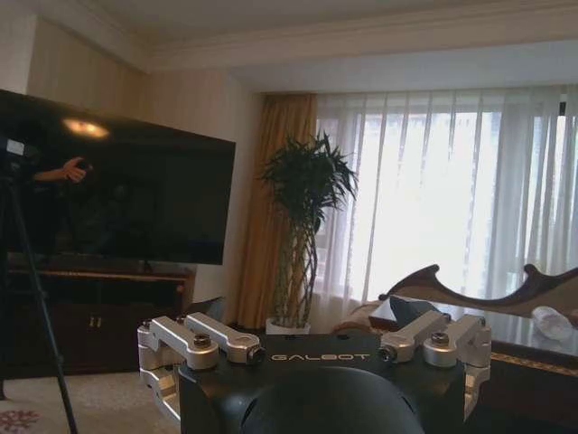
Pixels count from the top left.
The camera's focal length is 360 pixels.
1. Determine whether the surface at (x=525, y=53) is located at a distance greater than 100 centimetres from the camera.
Yes.
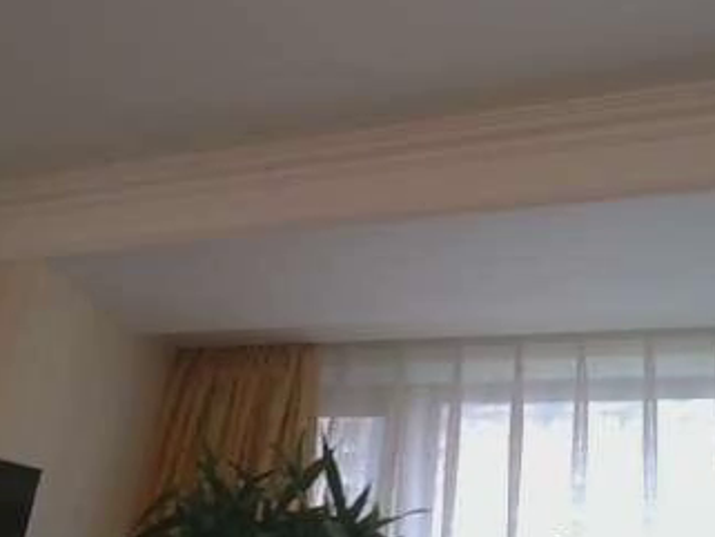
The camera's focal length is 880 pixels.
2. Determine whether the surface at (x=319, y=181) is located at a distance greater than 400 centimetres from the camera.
No.
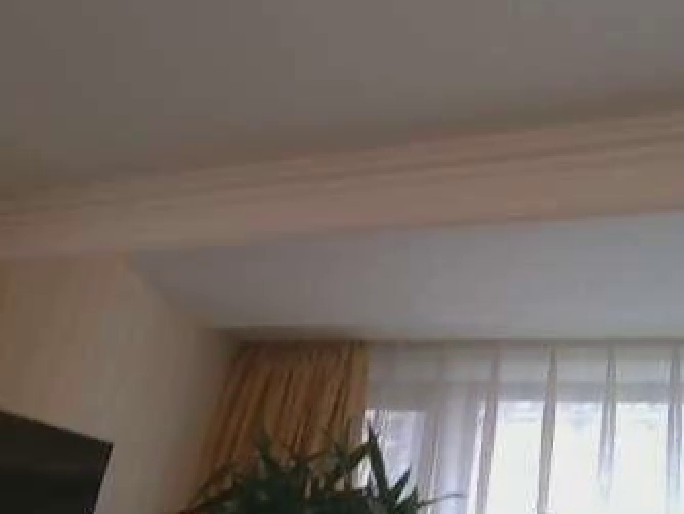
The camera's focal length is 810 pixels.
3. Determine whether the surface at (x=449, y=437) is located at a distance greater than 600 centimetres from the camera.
No.
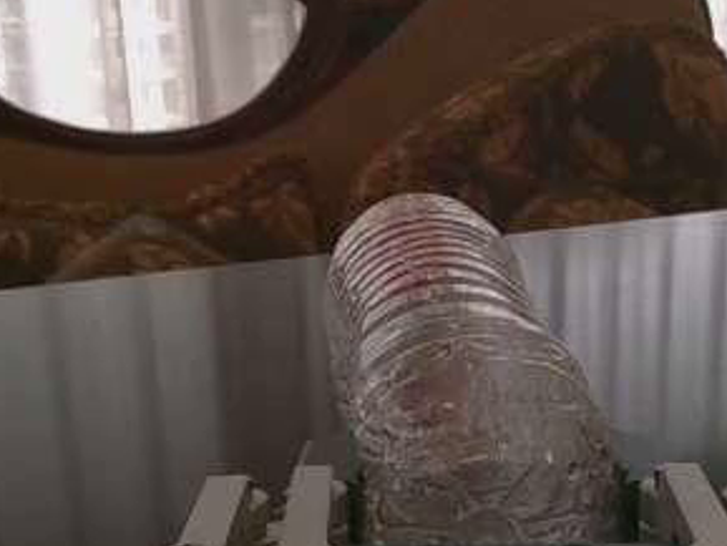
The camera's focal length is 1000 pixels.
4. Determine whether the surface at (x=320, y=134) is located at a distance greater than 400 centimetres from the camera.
No.
